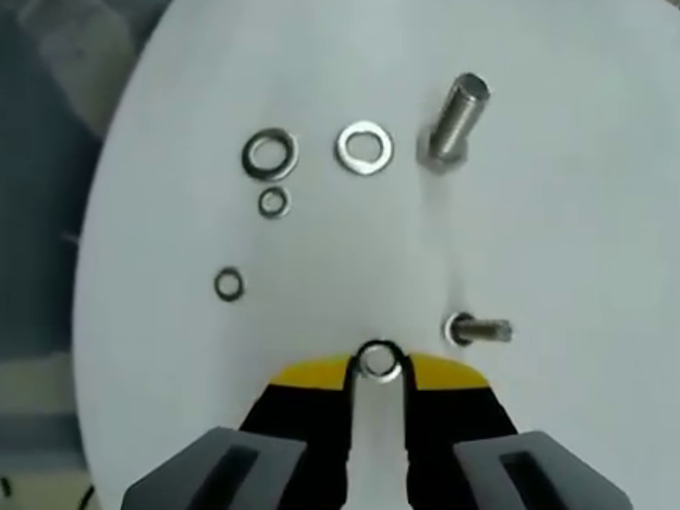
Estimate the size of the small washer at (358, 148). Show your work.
Physical size ~ 3.3 cm
Edge pixels: (336, 148), (391, 148)
Apparent size = 391 - 336 = 55 px
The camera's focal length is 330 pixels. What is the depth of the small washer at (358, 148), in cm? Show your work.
Depth = focal length * physical size / apparent size = 330 * 3.3 / 55 = 19.8 cm
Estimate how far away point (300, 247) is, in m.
0.178
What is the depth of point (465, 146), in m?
0.190
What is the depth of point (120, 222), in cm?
17.5
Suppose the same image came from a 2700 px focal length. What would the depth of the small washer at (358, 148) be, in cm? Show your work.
Depth = focal length * physical size / apparent size = 2700 * 3.3 / 55 = 162.0 cm
